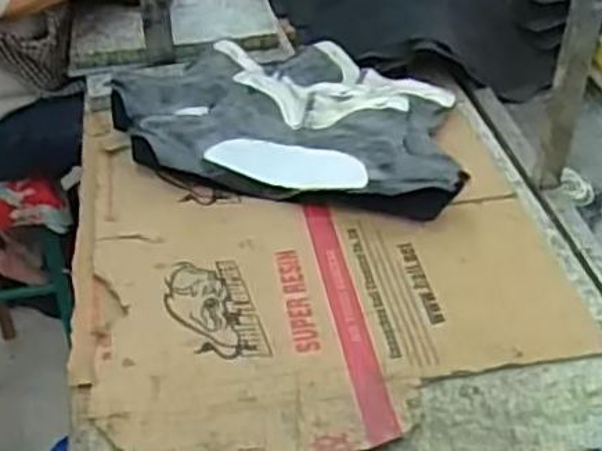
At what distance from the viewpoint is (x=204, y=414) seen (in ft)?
2.39

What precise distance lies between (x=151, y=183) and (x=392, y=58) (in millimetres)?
373

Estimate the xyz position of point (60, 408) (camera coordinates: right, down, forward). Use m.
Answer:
(-0.467, 0.356, 1.626)

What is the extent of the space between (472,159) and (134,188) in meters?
0.40

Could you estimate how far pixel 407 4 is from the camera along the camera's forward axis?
113.8cm

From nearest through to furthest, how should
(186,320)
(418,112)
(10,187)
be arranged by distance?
(186,320), (418,112), (10,187)

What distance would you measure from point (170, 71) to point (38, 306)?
0.92 meters

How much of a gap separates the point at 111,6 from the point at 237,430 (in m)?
0.75

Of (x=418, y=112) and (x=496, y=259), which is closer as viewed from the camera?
(x=496, y=259)

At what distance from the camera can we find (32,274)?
1.66 metres

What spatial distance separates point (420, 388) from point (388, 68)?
0.52m

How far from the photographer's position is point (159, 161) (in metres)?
0.98

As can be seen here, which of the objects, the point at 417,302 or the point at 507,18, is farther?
the point at 507,18

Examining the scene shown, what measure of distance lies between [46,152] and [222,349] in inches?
28.86

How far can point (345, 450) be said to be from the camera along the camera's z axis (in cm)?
69.7

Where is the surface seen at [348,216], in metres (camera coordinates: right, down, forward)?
(0.051, -0.010, 0.920)

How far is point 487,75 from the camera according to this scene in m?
1.17

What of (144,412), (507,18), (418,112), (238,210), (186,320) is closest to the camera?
(144,412)

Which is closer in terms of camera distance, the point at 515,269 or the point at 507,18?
the point at 515,269

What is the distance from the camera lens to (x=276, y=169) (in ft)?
3.18

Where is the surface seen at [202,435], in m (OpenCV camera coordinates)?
(-0.083, 0.177, 0.712)

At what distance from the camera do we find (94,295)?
2.788ft

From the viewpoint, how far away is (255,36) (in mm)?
1177
